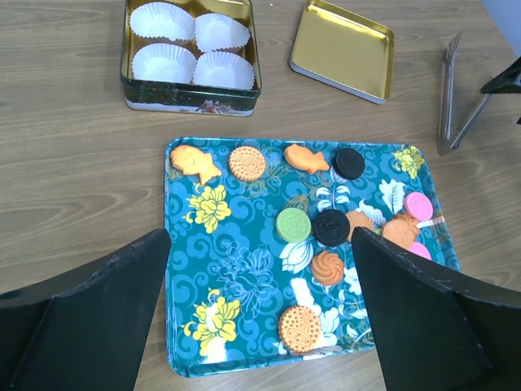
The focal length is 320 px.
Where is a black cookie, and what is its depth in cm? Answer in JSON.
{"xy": [331, 227], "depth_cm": 39.2}
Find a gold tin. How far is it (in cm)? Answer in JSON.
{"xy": [343, 49], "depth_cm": 54.3}
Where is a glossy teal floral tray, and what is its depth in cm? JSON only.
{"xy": [234, 277], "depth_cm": 35.6}
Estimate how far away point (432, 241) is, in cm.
44.3
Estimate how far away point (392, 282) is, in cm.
10.3
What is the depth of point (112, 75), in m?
0.414
